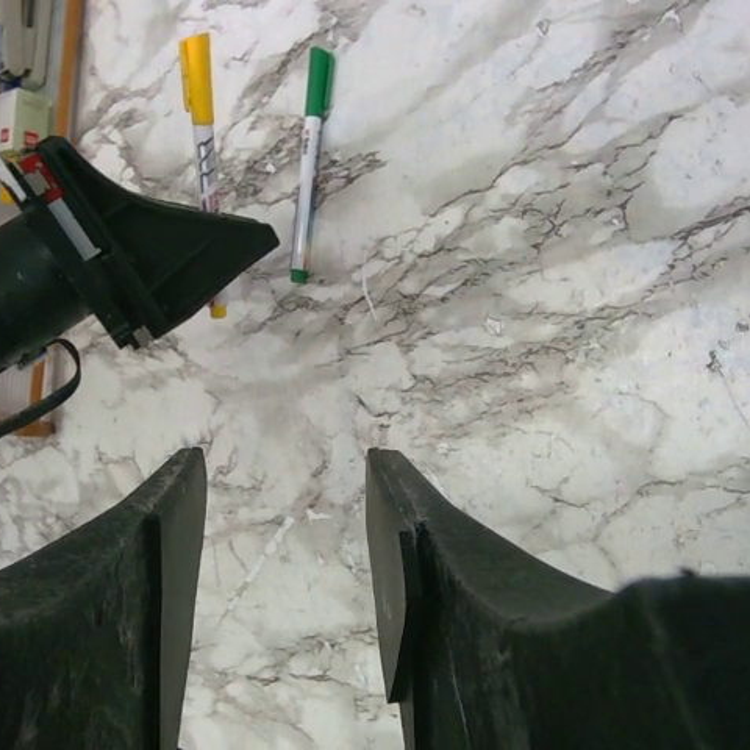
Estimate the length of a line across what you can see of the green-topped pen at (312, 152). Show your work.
Physical span ≈ 14.0 cm
Opposite edges: (299, 283), (323, 49)
Apparent span = √((323 - 299)² + (283 - 49)²) = 235 px
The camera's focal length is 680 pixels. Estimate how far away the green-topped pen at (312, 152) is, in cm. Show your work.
Depth = focal length · physical span / apparent span = 680 · 14.0 / 235 = 40.5 cm
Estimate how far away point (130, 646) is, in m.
0.085
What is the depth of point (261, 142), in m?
0.446
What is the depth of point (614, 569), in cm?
29.6
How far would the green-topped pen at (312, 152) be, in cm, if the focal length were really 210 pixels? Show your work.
Depth = focal length · physical span / apparent span = 210 · 14.0 / 235 = 12.5 cm
